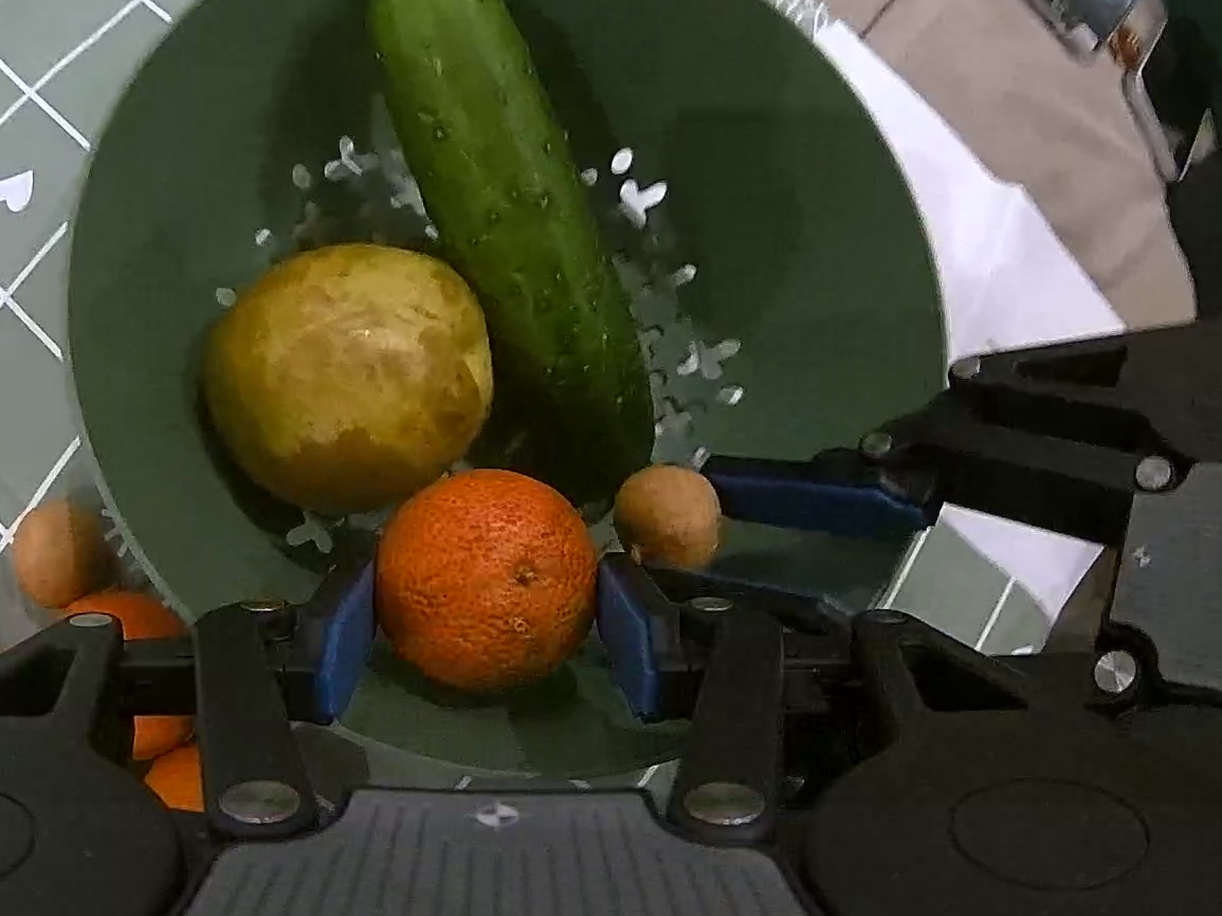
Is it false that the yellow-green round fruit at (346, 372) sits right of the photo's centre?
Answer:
yes
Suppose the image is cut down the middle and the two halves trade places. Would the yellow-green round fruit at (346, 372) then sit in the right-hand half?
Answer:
yes
